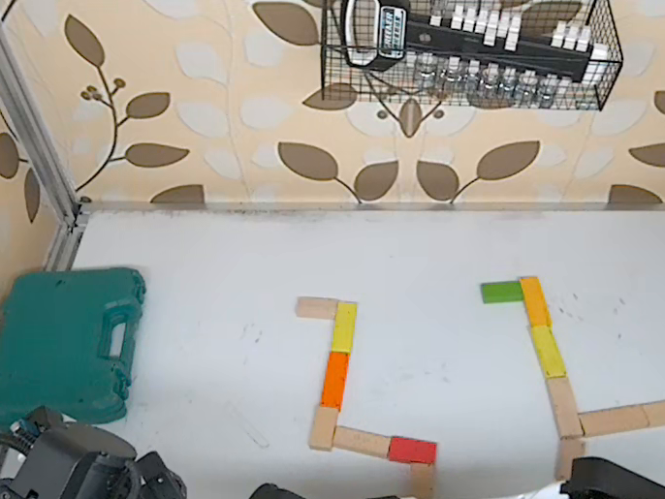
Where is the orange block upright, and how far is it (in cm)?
(332, 389), 99.8 cm
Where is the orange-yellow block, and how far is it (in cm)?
(533, 292), 110.1 cm
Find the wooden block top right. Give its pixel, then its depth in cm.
(611, 420), 96.6 cm
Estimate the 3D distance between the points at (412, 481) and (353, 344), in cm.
22.8
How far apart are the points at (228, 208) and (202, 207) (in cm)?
4.9
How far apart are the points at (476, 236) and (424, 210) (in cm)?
10.6
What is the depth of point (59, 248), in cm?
123.8
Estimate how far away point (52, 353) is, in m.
0.99
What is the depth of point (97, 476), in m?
0.47
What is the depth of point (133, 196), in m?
1.25
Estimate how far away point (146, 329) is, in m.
1.08
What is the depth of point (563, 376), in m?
1.01
